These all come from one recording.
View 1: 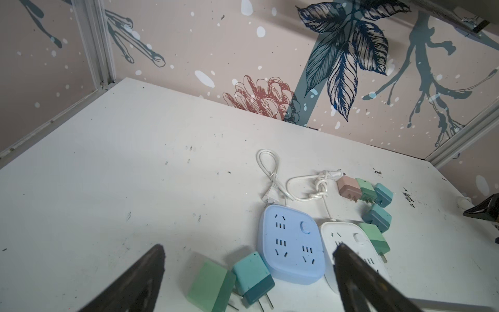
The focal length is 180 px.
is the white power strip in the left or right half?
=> Right
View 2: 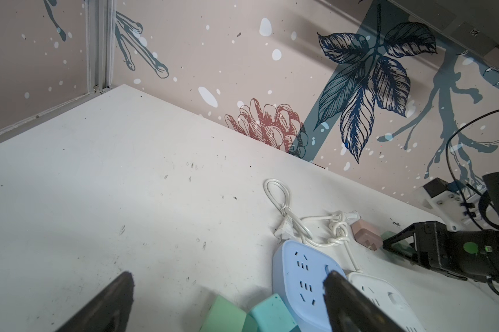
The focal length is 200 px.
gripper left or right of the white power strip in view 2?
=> Left
